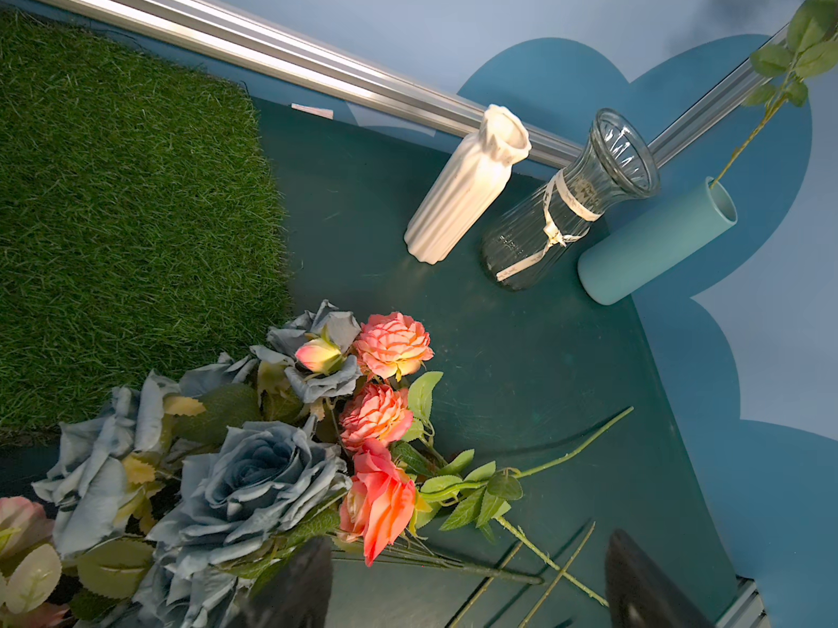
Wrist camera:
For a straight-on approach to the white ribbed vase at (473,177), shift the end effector 0 inches right and 2 inches up.
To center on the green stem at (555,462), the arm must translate right.
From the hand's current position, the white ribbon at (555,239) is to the right.
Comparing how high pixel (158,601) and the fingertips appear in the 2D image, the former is lower.
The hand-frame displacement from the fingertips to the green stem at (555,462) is 4 inches right, 10 inches down and 11 inches forward.
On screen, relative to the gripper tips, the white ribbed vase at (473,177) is higher.
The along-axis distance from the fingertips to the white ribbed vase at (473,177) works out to 12 inches.
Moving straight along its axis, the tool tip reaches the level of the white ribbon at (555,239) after 14 inches.
